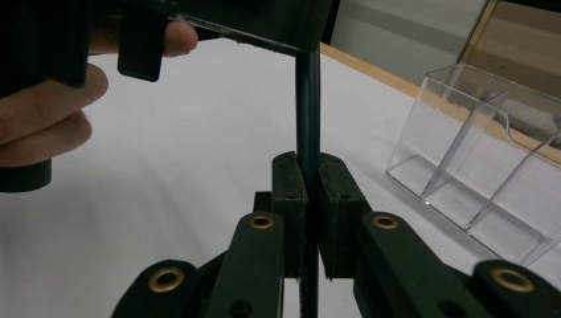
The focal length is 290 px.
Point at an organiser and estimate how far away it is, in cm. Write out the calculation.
Location: (475, 160)
Edge pixels: (464, 229), (518, 85)
Size in the image = sqrt((518 - 464)^2 + (229 - 85)^2) = 154 px
Actual size ≈ 11.9 cm
Distance = focal length * actual size / size in the image = 290 * 11.9 / 154 = 22.4 cm
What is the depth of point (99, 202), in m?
0.222
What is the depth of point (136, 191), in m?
0.234
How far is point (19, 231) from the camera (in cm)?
19.6
